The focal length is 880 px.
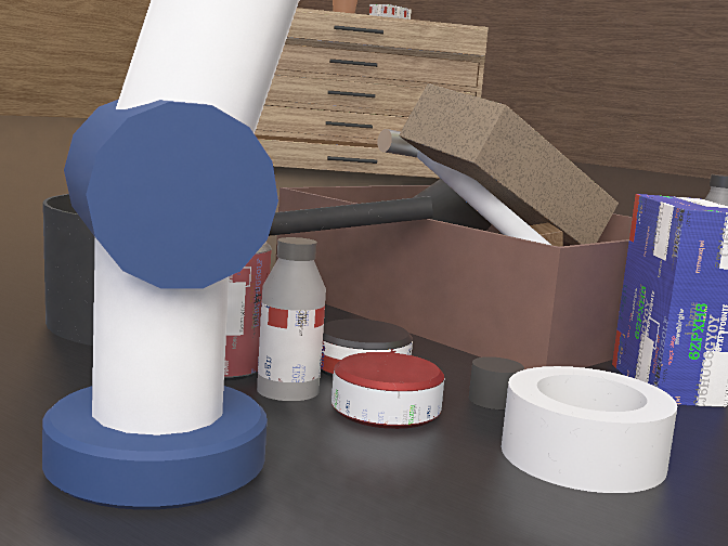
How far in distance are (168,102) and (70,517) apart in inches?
9.05

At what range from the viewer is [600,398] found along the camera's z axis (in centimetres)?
64.7

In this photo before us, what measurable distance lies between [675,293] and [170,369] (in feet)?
1.401

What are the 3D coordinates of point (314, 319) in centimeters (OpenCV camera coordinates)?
(-3.8, 3.5, 68.4)

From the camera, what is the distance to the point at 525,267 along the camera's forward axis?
0.796m

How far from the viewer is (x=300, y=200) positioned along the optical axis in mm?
1024

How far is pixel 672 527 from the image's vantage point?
1.715 ft

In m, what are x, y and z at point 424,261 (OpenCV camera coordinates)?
(0.061, -0.011, 0.888)

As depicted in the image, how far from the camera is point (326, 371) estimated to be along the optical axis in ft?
2.465

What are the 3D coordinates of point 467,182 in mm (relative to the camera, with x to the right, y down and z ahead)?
(114, -100, 970)

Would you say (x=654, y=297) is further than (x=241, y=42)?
Yes

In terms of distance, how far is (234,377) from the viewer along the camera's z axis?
72.4cm

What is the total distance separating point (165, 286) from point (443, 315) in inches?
17.11

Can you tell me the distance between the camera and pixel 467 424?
0.667 meters

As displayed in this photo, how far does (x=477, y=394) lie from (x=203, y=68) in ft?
1.163

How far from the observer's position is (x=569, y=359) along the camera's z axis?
2.668ft

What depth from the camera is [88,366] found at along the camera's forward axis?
73.5 cm

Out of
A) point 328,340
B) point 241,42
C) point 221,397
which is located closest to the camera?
point 241,42

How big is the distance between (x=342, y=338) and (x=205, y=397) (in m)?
0.228

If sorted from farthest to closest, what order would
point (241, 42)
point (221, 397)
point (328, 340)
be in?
1. point (328, 340)
2. point (221, 397)
3. point (241, 42)

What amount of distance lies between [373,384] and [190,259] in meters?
0.204

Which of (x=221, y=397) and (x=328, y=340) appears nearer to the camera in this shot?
(x=221, y=397)
